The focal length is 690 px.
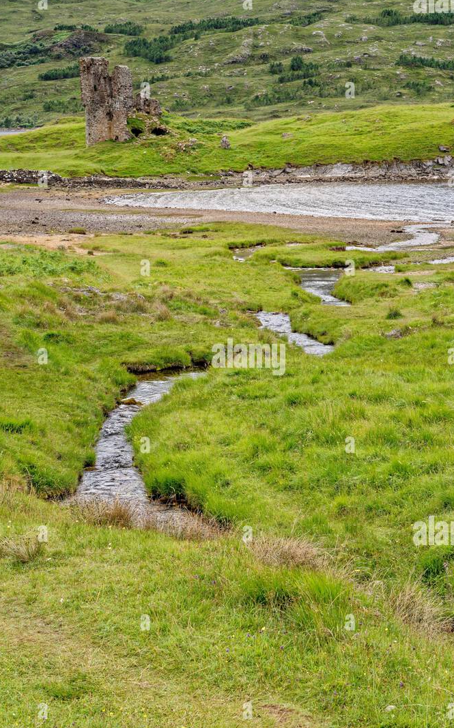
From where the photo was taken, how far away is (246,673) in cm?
896

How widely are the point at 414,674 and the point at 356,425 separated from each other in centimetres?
1051

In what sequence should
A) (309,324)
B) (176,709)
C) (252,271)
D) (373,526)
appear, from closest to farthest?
(176,709)
(373,526)
(309,324)
(252,271)

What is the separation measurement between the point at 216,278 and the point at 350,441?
30798mm

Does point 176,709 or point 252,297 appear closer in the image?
point 176,709

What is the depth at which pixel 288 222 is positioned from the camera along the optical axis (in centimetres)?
7958

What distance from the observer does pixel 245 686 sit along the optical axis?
8.66m

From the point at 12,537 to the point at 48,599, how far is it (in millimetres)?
2530

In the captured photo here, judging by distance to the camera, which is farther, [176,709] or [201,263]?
[201,263]

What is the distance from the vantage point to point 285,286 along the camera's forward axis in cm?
4693

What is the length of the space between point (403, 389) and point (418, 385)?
0.61 meters

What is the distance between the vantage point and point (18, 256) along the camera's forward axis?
4362 centimetres

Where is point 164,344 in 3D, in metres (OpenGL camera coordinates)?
(-2.93, 0.93, -32.94)

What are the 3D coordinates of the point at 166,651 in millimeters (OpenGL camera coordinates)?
(-832, -3986, -9478)

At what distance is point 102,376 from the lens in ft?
92.3

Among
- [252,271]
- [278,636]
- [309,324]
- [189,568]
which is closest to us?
[278,636]

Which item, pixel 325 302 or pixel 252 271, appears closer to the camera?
pixel 325 302

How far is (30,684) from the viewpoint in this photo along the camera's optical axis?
8.57m

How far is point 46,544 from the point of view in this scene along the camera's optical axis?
43.4 feet

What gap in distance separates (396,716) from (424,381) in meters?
15.0

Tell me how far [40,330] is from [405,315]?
18.2 metres

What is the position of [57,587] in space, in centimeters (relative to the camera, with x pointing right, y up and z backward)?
(-283, -375, -1155)

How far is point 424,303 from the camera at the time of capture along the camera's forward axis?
3702 centimetres
